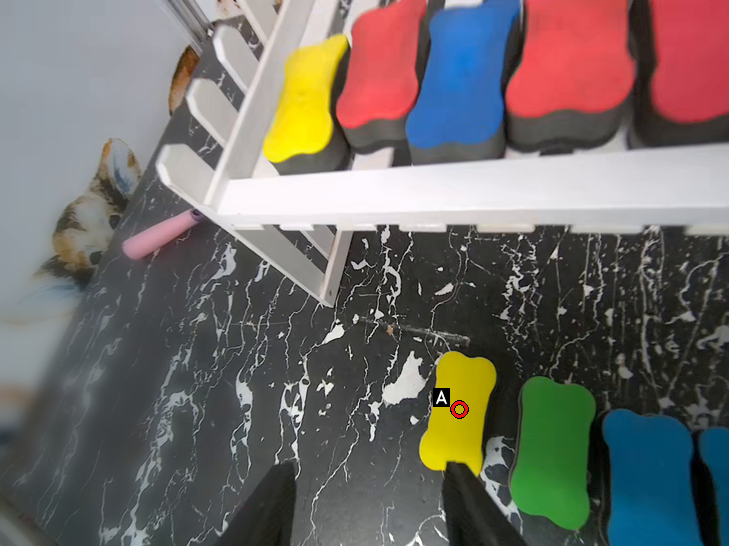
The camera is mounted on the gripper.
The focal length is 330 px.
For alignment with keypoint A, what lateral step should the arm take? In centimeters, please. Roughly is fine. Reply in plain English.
Centering the tool tip on keypoint A calls for a sideways translation of 6cm to the right.
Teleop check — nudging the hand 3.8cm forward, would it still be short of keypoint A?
Yes
